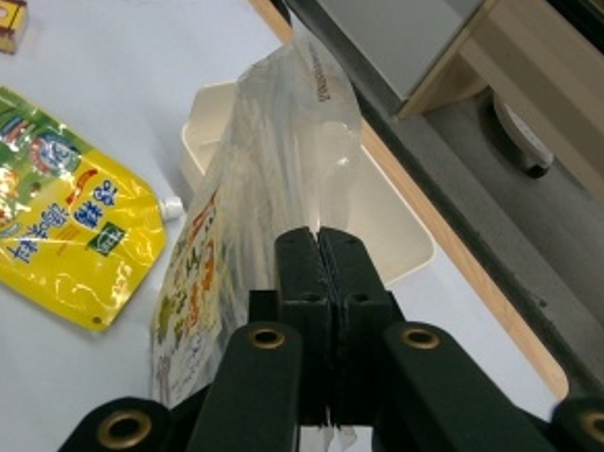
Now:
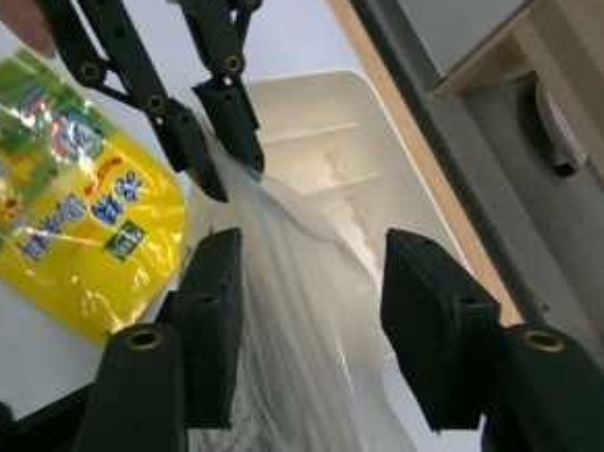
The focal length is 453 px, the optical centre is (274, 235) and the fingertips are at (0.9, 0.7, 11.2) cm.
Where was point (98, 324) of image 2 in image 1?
[88, 312]
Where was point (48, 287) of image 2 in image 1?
[39, 283]
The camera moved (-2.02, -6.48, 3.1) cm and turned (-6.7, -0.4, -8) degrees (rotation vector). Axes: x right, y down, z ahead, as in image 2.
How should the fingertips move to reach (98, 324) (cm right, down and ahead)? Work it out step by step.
In image 1: (88, 312)
Lens distortion: small
Corrected for the turn = (88, 312) rotated by (6.7, 0.4, 8) degrees = (88, 232)
Disparity in y = 232 - 324 = -92 px
Pixels from centre = 232 - 235 = -3 px
Depth = (focal length · move down - pixels from centre · move ahead) / disparity = (453 · (-6.48) - (-3) · 3.1) / (-92) = (-2935.44 - (-9.3)) / (-92) = -2926.14 / (-92) = 31.8 cm
Right of the camera ≈ -12.5 cm
Down from the camera ≈ 6.3 cm
From the fingertips = (right, down, depth) - fingertips = (-12.5, 6.3, 31.8) - (0.9, 0.7, 11.2) = (-13.4, 5.6, 20.6) cm
If I closed now, would that point be between the fingertips? no
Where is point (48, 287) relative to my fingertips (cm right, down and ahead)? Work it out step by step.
In image 1: (39, 283)
Lens distortion: small
Corrected for the turn = (39, 283) rotated by (6.7, 0.4, 8) degrees = (43, 197)
Disparity in y = 197 - 287 = -90 px
Pixels from centre = 197 - 235 = -38 px
Depth = (focal length · move down - pixels from centre · move ahead) / disparity = (453 · (-6.48) - (-38) · 3.1) / (-90) = (-2935.44 - (-117.8)) / (-90) = -2817.64 / (-90) = 31.3 cm
Right of the camera = (x - centre x) · depth / focal length = (48 - 274) · 31.3 / 453 = -15.6 cm
Down from the camera = (y - centre y) · depth / focal length = (287 - 235) · 31.3 / 453 = 3.6 cm
From the fingertips = (right, down, depth) - fingertips = (-15.6, 3.6, 31.3) - (0.9, 0.7, 11.2) = (-16.5, 2.9, 20.1) cm
If I closed now, would that point be between the fingertips? no
